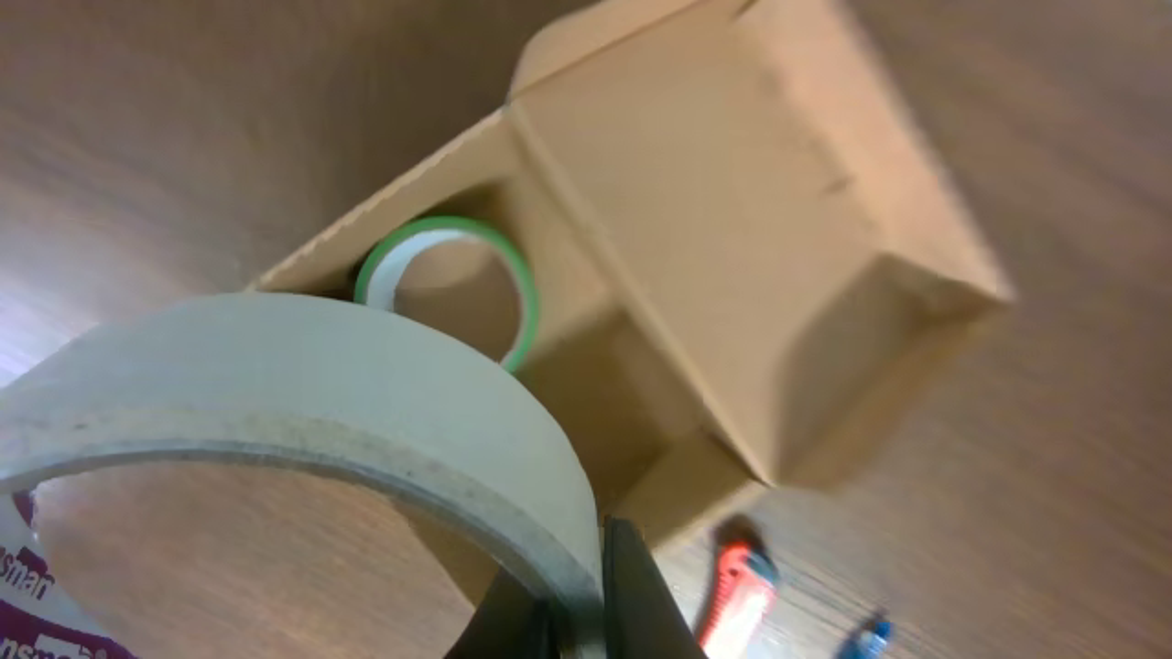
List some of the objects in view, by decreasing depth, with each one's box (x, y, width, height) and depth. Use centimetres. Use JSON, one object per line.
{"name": "green tape roll", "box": [355, 216, 183, 156], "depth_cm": 30.0}
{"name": "open cardboard box", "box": [255, 0, 754, 547], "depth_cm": 26.4}

